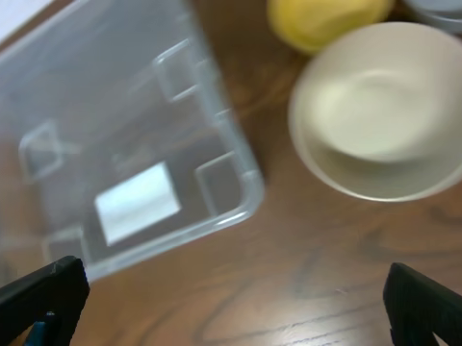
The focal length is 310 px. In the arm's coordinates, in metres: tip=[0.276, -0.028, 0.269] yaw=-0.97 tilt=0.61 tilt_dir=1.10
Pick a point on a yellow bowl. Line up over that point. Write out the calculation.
Yellow bowl: at (309, 22)
Spot straight below the gripper: (310, 225)
Offset right in the image ≈ 0.004 m
Offset up in the image ≈ 0.243 m
Image right, in the arm's axes = (cos(yaw), sin(yaw)) = (cos(-0.97), sin(-0.97)) = (0.565, -0.825)
Image up, in the arm's axes = (-sin(yaw), cos(yaw)) = (0.825, 0.565)
Move = offset right · image right + offset up · image up = 0.004 · (0.565, -0.825) + 0.243 · (0.825, 0.565) = (0.203, 0.134) m
New position = tip + move = (0.276, -0.028) + (0.203, 0.134) = (0.479, 0.106) m
Length of the move = √(0.203² + 0.134²) = 0.243 m
Lined up already (within 0.02 m)? 0.243 ≥ 0.02, so no
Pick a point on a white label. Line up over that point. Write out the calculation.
White label: at (139, 202)
Spot straight below the gripper: (310, 225)
Offset right in the image ≈ -0.228 m
Offset up in the image ≈ 0.025 m
Image right, in the arm's axes = (cos(yaw), sin(yaw)) = (cos(-0.97), sin(-0.97)) = (0.565, -0.825)
Image up, in the arm's axes = (-sin(yaw), cos(yaw)) = (0.825, 0.565)
Move = offset right · image right + offset up · image up = -0.228 · (0.565, -0.825) + 0.025 · (0.825, 0.565) = (-0.108, 0.202) m
New position = tip + move = (0.276, -0.028) + (-0.108, 0.202) = (0.168, 0.174) m
Length of the move = √((-0.108)² + 0.202²) = 0.229 m
Lined up already (within 0.02 m)? 0.229 ≥ 0.02, so no
